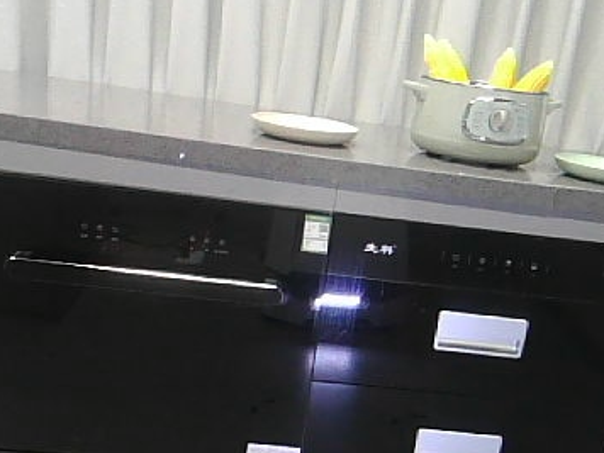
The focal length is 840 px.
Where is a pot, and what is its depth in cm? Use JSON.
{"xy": [477, 123], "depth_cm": 157.7}
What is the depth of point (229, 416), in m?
1.521
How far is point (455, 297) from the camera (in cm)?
148.9
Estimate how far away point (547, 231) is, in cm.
145.7
